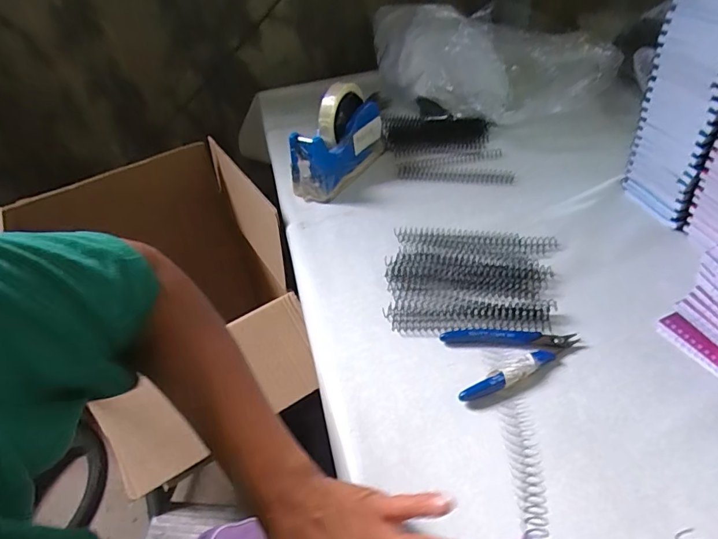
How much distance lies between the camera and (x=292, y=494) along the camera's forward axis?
11.90 inches

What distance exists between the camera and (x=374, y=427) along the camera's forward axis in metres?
0.372

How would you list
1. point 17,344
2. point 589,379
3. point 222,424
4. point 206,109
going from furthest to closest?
point 206,109
point 589,379
point 222,424
point 17,344

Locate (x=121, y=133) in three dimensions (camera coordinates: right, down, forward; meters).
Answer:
(-0.511, -0.291, 0.968)

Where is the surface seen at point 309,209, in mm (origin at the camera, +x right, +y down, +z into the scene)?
(-66, -81, 605)

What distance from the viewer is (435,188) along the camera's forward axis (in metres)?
0.607

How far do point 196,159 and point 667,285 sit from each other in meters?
0.660

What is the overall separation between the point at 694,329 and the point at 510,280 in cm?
16.4

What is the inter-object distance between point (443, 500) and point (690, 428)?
0.223 metres

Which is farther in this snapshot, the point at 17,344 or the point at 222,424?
the point at 222,424

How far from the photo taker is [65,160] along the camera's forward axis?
100.2cm

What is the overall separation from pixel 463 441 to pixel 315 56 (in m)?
0.965

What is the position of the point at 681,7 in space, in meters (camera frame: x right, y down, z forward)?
(0.316, -0.256, 0.441)

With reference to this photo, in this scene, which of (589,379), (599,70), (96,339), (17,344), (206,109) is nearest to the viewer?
(17,344)

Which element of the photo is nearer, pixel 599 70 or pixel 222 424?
pixel 222 424

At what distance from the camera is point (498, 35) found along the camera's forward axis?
62.5 centimetres

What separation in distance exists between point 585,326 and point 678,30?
1.029 ft

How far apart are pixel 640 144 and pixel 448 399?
0.393m

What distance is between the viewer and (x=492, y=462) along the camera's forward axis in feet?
1.118

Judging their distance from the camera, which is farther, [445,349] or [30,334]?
[445,349]

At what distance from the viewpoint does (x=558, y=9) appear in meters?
1.057

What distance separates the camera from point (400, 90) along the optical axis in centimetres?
76.2

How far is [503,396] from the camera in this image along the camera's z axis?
37.9 centimetres
